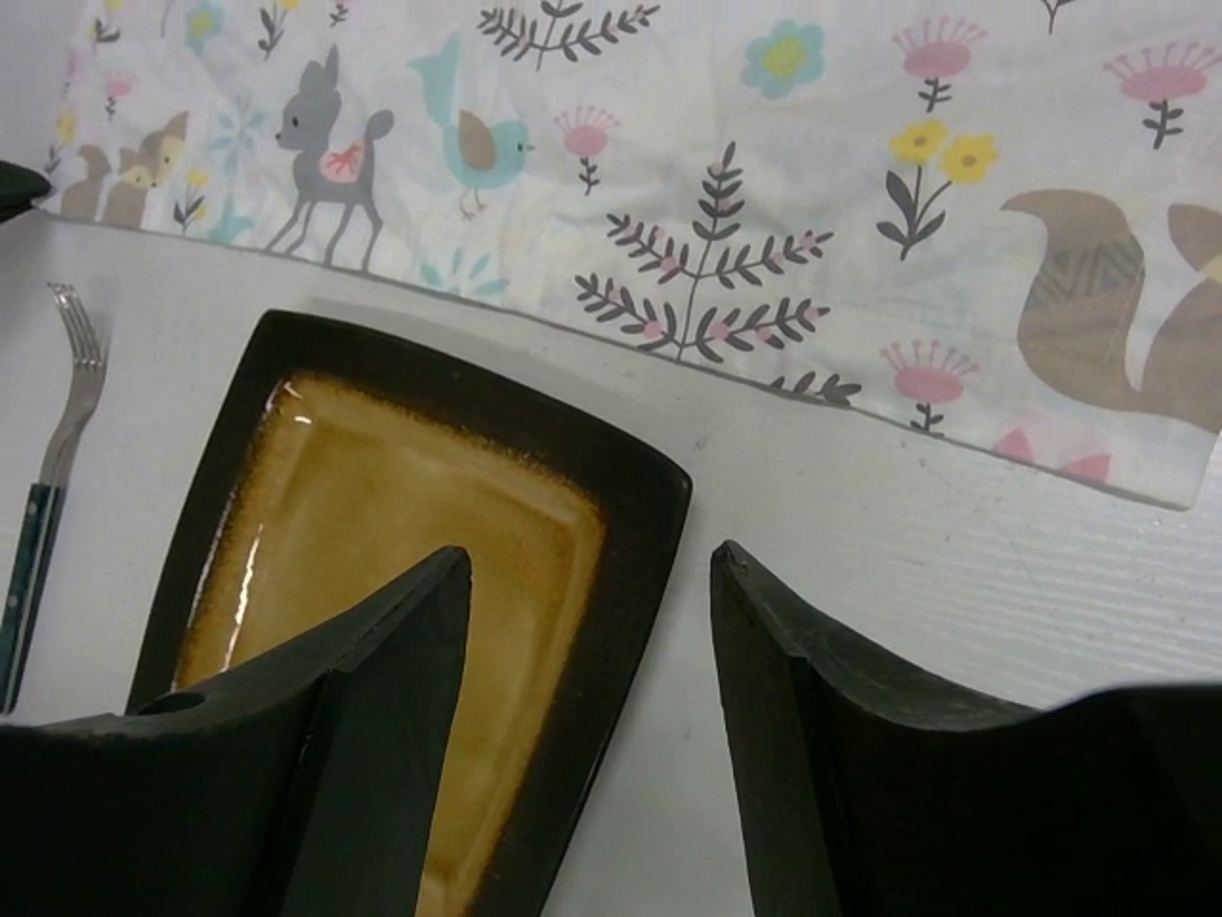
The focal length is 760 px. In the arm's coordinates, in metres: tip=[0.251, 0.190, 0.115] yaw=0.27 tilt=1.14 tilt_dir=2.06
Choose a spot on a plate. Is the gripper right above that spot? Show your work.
Plate: pixel (367, 449)
Where the gripper would land: (722, 583)
Error right in the image ≈ -0.132 m
Error up in the image ≈ 0.054 m
Image right, in the arm's axes = (cos(yaw), sin(yaw)) = (cos(0.27), sin(0.27)) = (0.964, 0.267)
Image up, in the arm's axes = (-sin(yaw), cos(yaw)) = (-0.267, 0.964)
Move = error right · image right + error up · image up = -0.132 · (0.964, 0.267) + 0.054 · (-0.267, 0.964) = (-0.142, 0.017) m
New position = tip + move = (0.251, 0.190) + (-0.142, 0.017) = (0.109, 0.207) m
Length of the move = √((-0.142)² + 0.017²) = 0.143 m
Lined up (within 0.02 m)? 0.143 ≥ 0.02, so no
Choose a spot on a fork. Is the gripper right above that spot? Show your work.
Fork: pixel (44, 505)
Where the gripper would land: (722, 583)
Error right in the image ≈ -0.342 m
Error up in the image ≈ 0.049 m
Image right, in the arm's axes = (cos(yaw), sin(yaw)) = (cos(0.27), sin(0.27)) = (0.964, 0.267)
Image up, in the arm's axes = (-sin(yaw), cos(yaw)) = (-0.267, 0.964)
Move = error right · image right + error up · image up = -0.342 · (0.964, 0.267) + 0.049 · (-0.267, 0.964) = (-0.343, -0.044) m
New position = tip + move = (0.251, 0.190) + (-0.343, -0.044) = (-0.092, 0.146) m
Length of the move = √((-0.343)² + (-0.044)²) = 0.346 m
Lined up (within 0.02 m)? 0.346 ≥ 0.02, so no
